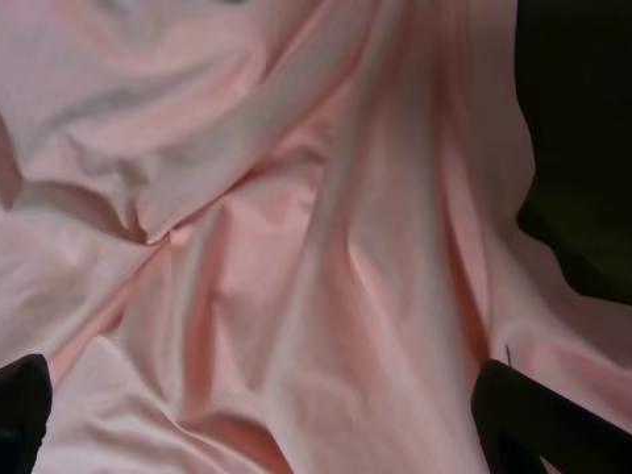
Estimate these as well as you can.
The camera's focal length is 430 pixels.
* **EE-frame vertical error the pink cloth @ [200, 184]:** 1.1 cm up.
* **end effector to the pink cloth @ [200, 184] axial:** 11.4 cm.
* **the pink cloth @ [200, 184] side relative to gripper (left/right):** Left.
